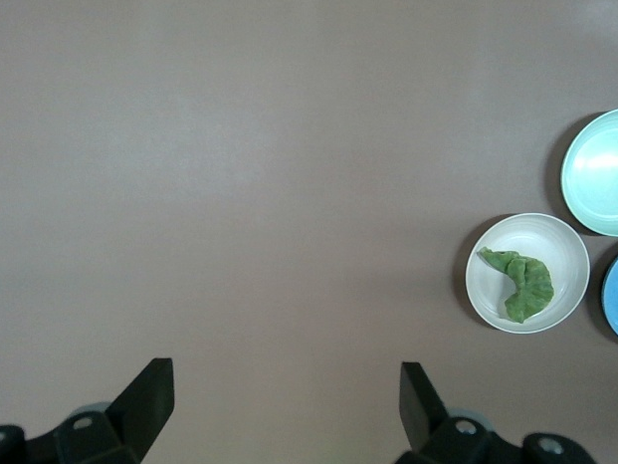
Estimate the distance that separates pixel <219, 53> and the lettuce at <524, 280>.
Measured point to point, pixel <219, 53> and the lettuce at <524, 280> are 60.7 cm apart.
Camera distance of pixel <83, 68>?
Seen from the camera, pixel <83, 68> lies at a depth of 60.7 cm.
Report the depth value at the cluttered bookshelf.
I can't find the cluttered bookshelf in this picture.
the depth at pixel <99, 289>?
Relative to the camera, pixel <99, 289> sits at a depth of 65.0 cm.
